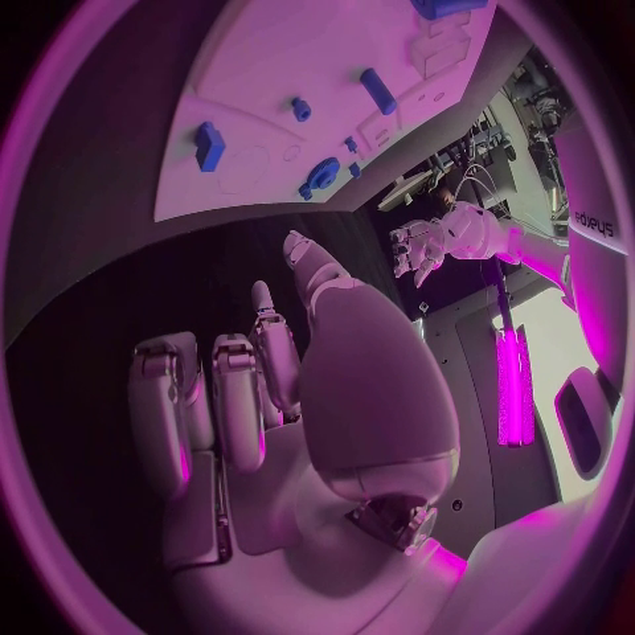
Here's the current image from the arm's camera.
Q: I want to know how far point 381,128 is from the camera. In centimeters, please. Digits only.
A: 21
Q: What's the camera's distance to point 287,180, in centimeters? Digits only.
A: 24
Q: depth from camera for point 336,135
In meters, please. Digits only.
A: 0.19
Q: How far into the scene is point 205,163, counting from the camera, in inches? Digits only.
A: 4
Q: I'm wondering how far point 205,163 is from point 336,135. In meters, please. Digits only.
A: 0.18
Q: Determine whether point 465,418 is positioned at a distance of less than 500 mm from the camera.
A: nope
